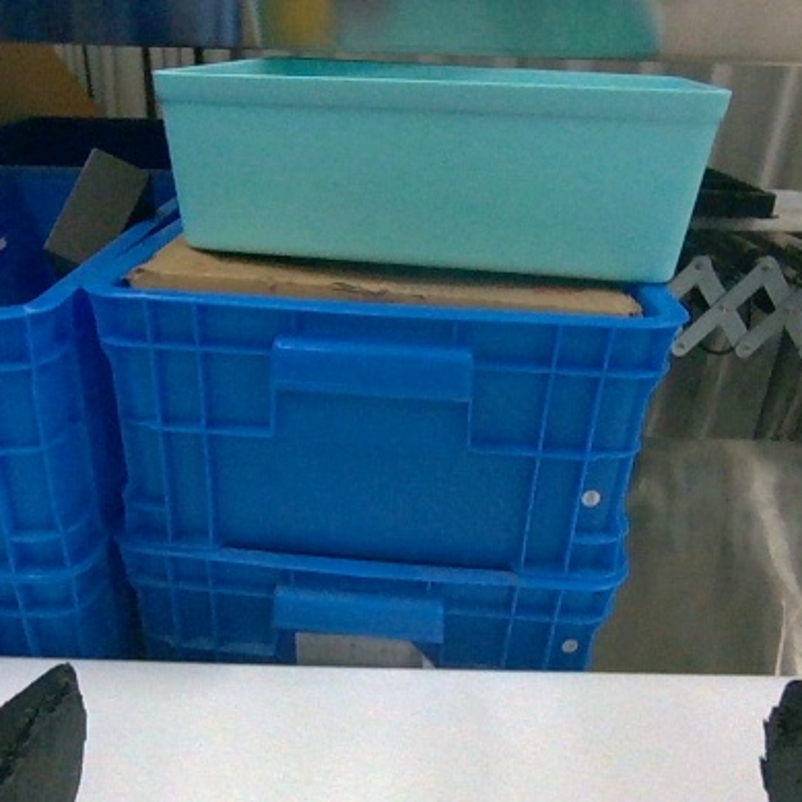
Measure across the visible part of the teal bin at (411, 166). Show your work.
Real span: about 30.0 cm
Edges: (170, 154), (699, 182)
Span in pixels = sqrt((699 - 170)^2 + (182 - 154)^2) = 530 px
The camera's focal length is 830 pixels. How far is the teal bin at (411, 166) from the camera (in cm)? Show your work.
Distance = focal length * real span / span in pixels = 830 * 30.0 / 530 = 47.0 cm
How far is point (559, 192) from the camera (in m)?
0.456
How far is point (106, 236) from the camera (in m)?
0.583
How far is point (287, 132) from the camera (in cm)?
46.7
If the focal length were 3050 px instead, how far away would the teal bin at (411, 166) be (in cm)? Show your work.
Distance = focal length * real span / span in pixels = 3050 * 30.0 / 530 = 172.6 cm
